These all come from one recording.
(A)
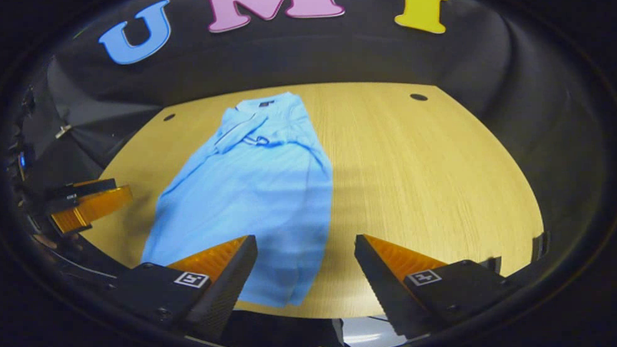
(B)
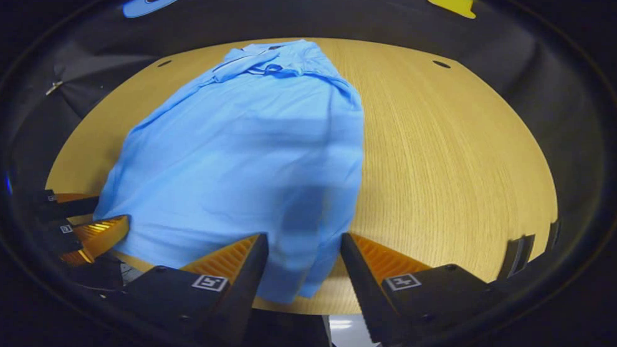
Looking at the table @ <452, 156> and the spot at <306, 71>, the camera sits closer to the table @ <452, 156>.
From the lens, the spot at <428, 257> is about one hundred thirty-three millimetres away.
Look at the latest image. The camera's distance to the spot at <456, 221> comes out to one hundred forty-eight millimetres.
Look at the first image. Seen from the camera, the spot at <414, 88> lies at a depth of five hundred thirty-one millimetres.
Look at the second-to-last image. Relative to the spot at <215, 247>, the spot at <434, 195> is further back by one hundred thirty-seven millimetres.
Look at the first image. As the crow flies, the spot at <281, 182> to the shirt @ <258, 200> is fifty millimetres.
